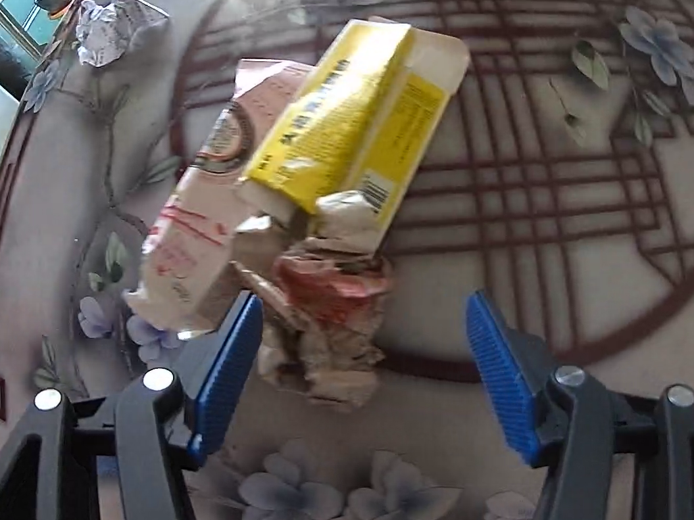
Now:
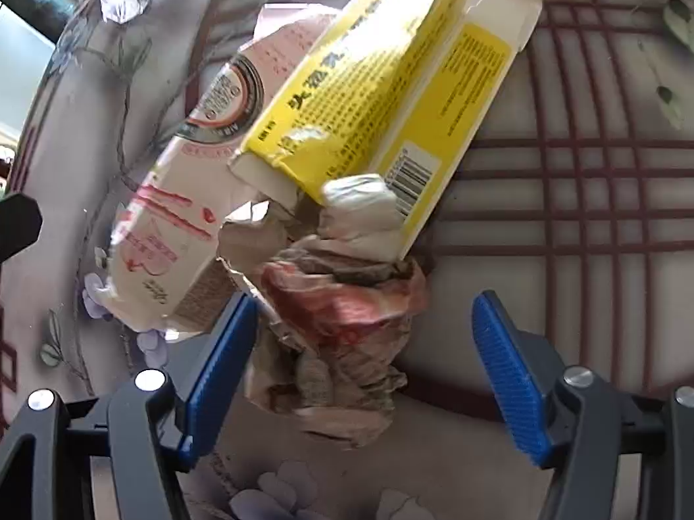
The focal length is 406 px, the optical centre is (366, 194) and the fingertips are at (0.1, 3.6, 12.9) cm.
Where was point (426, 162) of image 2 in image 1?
[384, 184]
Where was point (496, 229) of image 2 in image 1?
[441, 232]
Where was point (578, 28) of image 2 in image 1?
[499, 73]
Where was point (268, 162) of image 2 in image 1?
[268, 186]
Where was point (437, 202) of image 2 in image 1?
[394, 215]
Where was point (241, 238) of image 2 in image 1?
[247, 245]
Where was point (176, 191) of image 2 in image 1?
[195, 210]
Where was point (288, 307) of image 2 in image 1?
[298, 289]
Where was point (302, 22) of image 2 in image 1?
[280, 75]
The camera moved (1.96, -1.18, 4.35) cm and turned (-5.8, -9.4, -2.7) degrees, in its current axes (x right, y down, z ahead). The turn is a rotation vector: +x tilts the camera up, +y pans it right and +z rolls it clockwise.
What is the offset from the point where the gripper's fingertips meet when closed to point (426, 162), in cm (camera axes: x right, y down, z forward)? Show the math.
Same point in image 1: (384, 184)
Lens distortion: small
Without the rotation = (384, 184) rotated by (5.8, 9.4, 2.7) degrees = (454, 144)
Parallax in x = 454 − 426 = 28 px
Pixels from centre = 454 − 366 = 88 px
Depth = (focal length × move right − pixels from centre × move ahead) ÷ parallax = (406 × 1.96 − 88 × 4.35) ÷ 28 = (795.76 − 382.8) ÷ 28 = 412.96 ÷ 28 = 14.7 cm
Right of the camera = (x − centre x) × depth ÷ focal length = (426 − 366) × 14.7 ÷ 406 = 2.2 cm
Down from the camera = (y − centre y) × depth ÷ focal length = (162 − 194) × 14.7 ÷ 406 = -1.2 cm
Offset = (right, down, depth) − fingertips = (2.2, -1.2, 14.7) − (0.1, 3.6, 12.9) = (2.1, -4.8, 1.8) cm
Between the fingers? no
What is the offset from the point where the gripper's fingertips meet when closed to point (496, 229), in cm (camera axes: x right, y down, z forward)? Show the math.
Same point in image 1: (441, 232)
Lens distortion: small
Without the rotation = (441, 232) rotated by (5.8, 9.4, 2.7) degrees = (511, 197)
Parallax in y = 197 − 229 = -32 px
Pixels from centre = 197 − 194 = 3 px
Depth = (focal length × move down − pixels from centre × move ahead) ÷ parallax = (406 × (-1.18) − 3 × 4.35) ÷ (-32) = (-479.08 − 13.05) ÷ (-32) = -492.13 ÷ (-32) = 15.4 cm
Right of the camera ≈ 5.2 cm
Down from the camera ≈ 1.4 cm
Offset = (right, down, depth) − fingertips = (5.2, 1.4, 15.4) − (0.1, 3.6, 12.9) = (5.1, -2.2, 2.5) cm
Between the fingers? no
